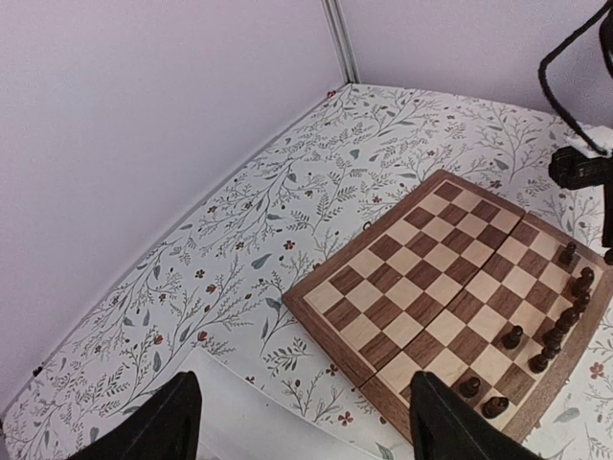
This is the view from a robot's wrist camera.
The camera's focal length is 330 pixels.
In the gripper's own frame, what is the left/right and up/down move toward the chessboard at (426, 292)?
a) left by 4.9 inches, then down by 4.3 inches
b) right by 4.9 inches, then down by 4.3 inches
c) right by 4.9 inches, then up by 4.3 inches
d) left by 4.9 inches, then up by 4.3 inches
b
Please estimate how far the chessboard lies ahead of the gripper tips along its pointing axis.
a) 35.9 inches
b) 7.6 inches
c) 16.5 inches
b
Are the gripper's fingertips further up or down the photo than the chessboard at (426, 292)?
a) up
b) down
b
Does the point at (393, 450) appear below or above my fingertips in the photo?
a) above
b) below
b
